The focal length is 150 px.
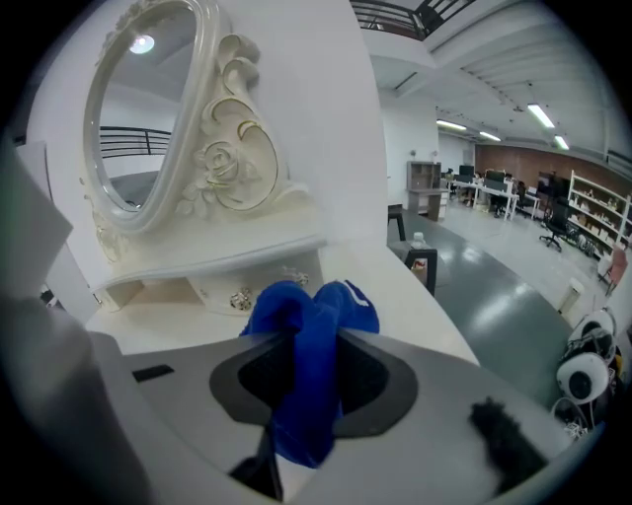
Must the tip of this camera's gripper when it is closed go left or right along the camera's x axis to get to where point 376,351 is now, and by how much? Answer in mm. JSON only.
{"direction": "right", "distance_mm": 37}

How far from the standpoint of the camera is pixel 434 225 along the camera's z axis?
2.22 meters

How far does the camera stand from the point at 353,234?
0.988 feet

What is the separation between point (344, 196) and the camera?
0.864 ft

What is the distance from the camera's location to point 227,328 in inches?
6.24

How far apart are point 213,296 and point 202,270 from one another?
5.5cm

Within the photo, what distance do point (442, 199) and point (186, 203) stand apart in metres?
3.92

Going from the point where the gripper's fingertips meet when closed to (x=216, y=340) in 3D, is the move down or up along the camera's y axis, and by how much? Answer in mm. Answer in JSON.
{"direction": "down", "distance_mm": 51}

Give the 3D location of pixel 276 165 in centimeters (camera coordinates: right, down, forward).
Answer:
(-6.2, -12.8, 19.1)

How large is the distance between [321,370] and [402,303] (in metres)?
0.12

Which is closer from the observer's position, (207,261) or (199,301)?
(207,261)

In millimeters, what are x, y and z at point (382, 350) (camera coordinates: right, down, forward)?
(33, 50, 66)

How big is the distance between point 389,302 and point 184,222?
363 mm

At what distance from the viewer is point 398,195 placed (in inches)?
113.82

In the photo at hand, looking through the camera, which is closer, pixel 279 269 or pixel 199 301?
pixel 279 269

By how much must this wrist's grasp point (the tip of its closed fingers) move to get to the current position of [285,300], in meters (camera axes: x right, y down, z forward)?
(-0.016, -0.021, -0.007)

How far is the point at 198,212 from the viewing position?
0.713 feet

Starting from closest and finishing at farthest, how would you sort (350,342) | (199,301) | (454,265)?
1. (350,342)
2. (199,301)
3. (454,265)

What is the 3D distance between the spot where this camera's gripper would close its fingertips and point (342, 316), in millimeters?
25

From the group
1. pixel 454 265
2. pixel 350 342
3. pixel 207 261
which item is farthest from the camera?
pixel 454 265

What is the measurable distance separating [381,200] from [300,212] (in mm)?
164

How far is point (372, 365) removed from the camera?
61mm

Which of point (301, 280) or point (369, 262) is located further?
point (369, 262)

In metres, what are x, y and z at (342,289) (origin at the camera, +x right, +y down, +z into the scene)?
(0.018, 0.028, 0.115)

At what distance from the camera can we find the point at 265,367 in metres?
0.06

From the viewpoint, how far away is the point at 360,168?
24.0cm

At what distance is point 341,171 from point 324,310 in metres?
0.24
